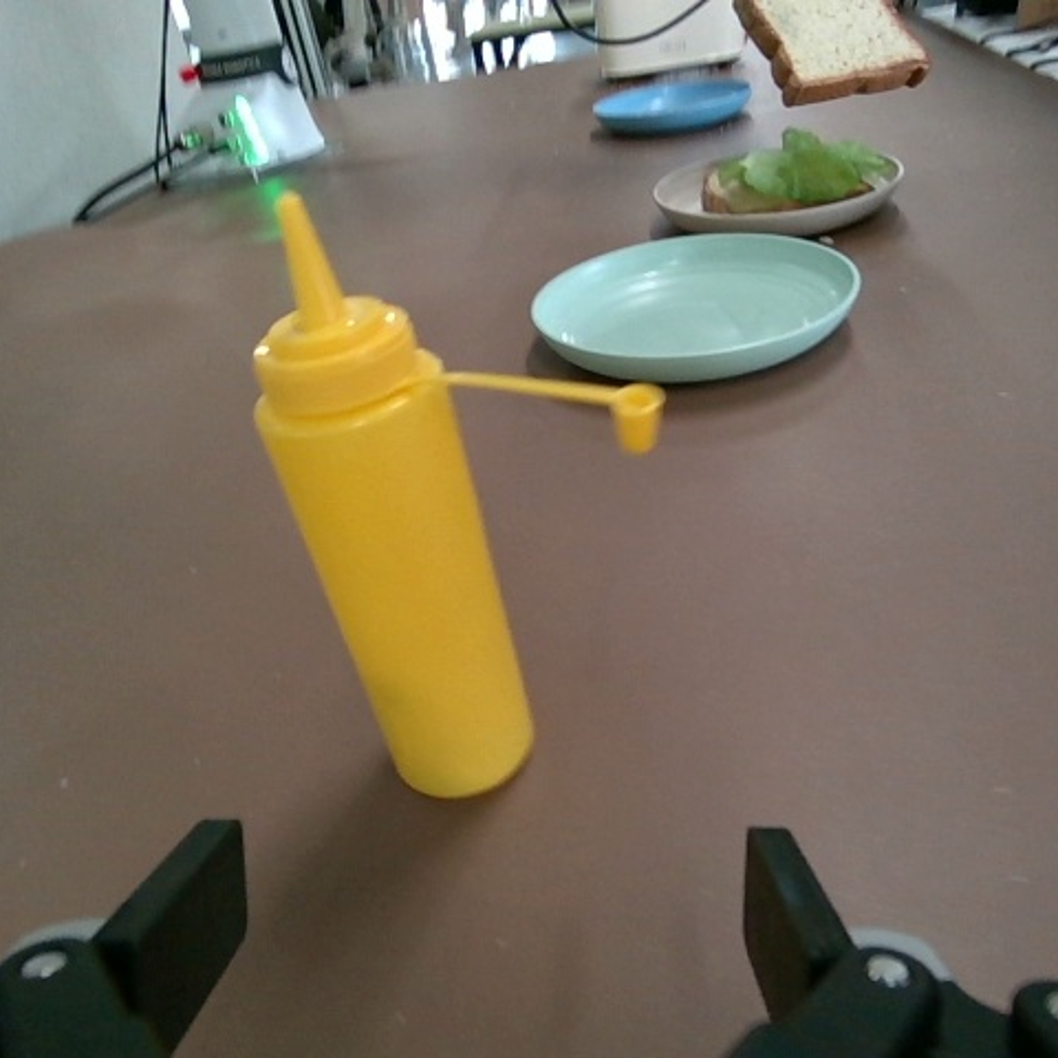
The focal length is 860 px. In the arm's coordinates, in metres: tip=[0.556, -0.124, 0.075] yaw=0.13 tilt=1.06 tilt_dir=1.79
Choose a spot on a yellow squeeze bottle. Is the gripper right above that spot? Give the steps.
Yellow squeeze bottle: pixel (400, 571)
Where the gripper would land: (566, 1025)
Error right in the image ≈ -0.027 m
Error up in the image ≈ 0.073 m
Image right, in the arm's axes = (cos(yaw), sin(yaw)) = (cos(0.13), sin(0.13)) = (0.992, 0.130)
Image up, in the arm's axes = (-sin(yaw), cos(yaw)) = (-0.130, 0.992)
Move = error right × image right + error up × image up = -0.027 × (0.992, 0.130) + 0.073 × (-0.130, 0.992) = (-0.036, 0.069) m
Target = tip + move = (0.556, -0.124) + (-0.036, 0.069) = (0.520, -0.055) m
Length of the move = √((-0.036)² + 0.069²) = 0.078 m
Lined up (within 0.02 m)? 0.078 ≥ 0.02, so no
